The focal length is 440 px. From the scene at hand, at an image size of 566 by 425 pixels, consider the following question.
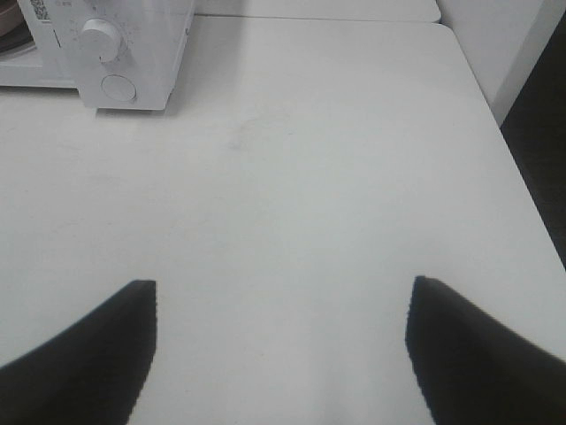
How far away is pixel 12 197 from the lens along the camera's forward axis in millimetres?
445

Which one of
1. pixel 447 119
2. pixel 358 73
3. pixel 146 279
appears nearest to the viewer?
pixel 146 279

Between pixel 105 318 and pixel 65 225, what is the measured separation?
375mm

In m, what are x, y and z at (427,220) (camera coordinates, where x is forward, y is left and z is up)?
(0.444, -0.145, -0.025)

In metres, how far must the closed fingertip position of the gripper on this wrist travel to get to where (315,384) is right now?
0.25

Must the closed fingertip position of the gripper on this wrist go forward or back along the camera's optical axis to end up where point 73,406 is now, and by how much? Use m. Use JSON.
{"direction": "back", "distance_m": 0.046}

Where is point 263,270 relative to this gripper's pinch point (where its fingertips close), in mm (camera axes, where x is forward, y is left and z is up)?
(280, 18, -37)

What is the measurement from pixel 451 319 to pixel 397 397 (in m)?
0.27

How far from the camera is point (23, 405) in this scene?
0.207 feet

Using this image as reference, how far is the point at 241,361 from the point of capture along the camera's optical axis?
0.35 m

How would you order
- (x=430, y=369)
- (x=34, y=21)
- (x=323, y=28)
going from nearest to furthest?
1. (x=430, y=369)
2. (x=34, y=21)
3. (x=323, y=28)

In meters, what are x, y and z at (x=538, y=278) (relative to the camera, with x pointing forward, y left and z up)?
(0.405, -0.232, -0.075)

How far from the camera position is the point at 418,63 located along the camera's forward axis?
62.1 cm

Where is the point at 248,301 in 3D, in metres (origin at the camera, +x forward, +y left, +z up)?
(0.380, 0.030, -0.091)

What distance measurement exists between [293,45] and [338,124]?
0.572 feet

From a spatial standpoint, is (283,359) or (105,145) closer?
(283,359)

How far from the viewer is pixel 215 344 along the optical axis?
356 millimetres

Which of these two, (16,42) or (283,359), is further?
(16,42)

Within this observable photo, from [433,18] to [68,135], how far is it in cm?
56.2

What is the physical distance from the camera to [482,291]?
39.4 centimetres

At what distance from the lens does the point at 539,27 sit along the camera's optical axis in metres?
0.50

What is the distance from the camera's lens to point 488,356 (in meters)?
0.08

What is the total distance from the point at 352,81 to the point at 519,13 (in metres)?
0.20

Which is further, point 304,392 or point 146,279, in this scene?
point 146,279

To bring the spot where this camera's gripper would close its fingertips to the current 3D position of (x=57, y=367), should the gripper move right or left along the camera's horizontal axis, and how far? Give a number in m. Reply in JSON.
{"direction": "left", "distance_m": 0.038}

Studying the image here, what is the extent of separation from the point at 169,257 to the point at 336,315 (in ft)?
0.52

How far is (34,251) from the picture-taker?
407mm
